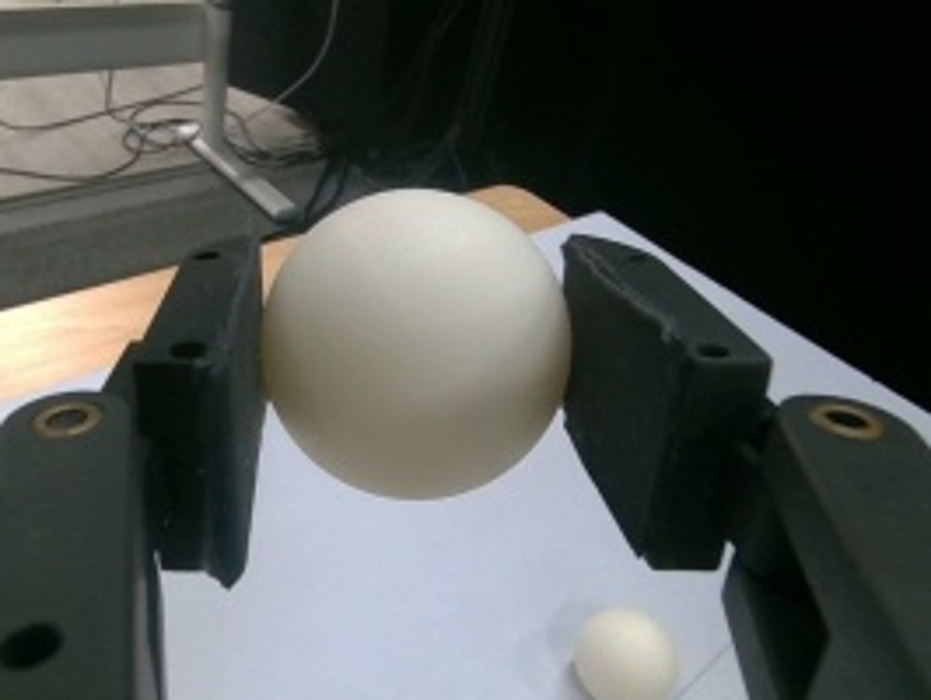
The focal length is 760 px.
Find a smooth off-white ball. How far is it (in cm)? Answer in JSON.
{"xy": [418, 320], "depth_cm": 10.1}
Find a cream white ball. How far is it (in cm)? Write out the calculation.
Pixel: (624, 645)
Edge pixels: (575, 661), (677, 661)
Size in pixels = 677 - 575 = 102 px
Physical size ≈ 3.9 cm
Depth = focal length × physical size / size in pixels = 760 × 3.9 / 102 = 29.1 cm
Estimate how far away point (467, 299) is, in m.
0.10
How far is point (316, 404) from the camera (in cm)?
10.5
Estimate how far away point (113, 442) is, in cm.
7.4
